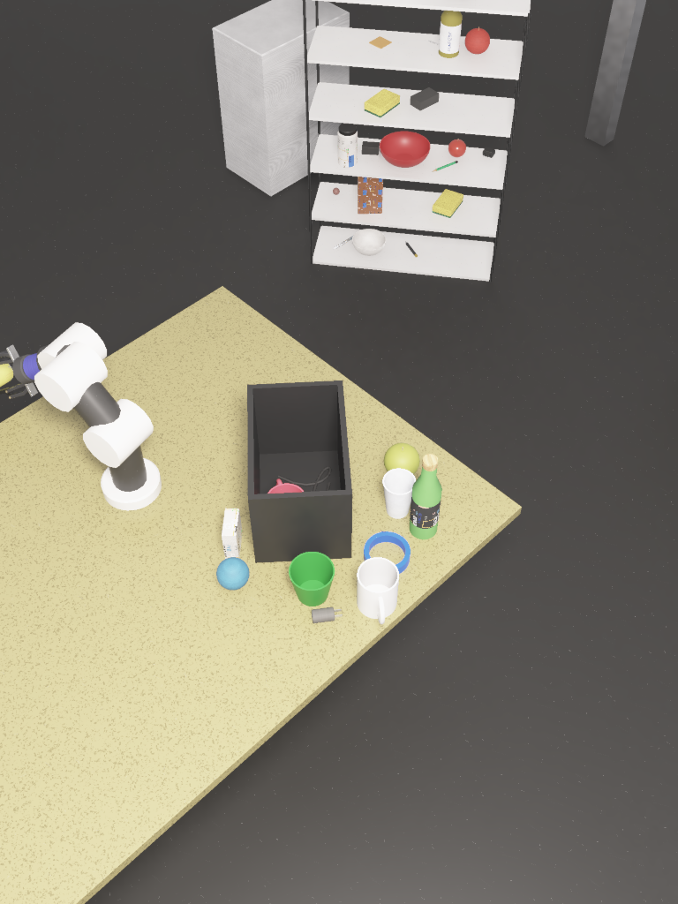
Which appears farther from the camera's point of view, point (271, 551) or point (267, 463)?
point (267, 463)

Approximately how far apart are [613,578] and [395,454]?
3.346 ft

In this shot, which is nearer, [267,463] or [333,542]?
[333,542]

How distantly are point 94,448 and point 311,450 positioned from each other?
48.6 cm

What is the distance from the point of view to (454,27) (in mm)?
3086

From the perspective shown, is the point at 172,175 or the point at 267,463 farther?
the point at 172,175

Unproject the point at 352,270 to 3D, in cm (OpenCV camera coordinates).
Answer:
(5.0, -66.3, 375.7)

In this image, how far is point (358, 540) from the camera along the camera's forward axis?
2164 millimetres

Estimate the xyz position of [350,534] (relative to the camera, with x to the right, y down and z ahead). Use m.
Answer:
(0.022, 0.166, 2.070)

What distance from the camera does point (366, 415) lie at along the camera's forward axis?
2.387m

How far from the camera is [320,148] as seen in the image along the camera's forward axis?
3.542 m

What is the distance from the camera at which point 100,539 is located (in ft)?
7.110

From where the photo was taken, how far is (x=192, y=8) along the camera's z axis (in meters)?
4.974

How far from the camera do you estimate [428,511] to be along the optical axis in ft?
6.849

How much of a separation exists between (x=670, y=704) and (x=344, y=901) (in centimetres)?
98.1

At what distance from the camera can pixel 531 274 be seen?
12.280 feet

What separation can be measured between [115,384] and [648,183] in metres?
2.571
